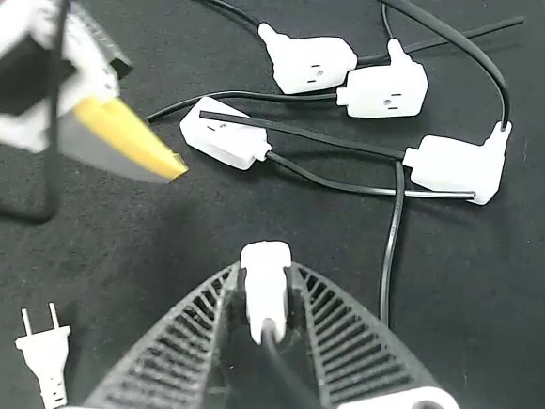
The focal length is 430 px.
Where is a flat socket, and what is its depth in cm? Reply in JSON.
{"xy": [225, 134], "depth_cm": 26.2}
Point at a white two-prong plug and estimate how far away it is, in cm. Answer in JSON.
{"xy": [266, 301], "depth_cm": 12.3}
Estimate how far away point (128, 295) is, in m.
0.24
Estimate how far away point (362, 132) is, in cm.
28.7
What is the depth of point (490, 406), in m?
0.22
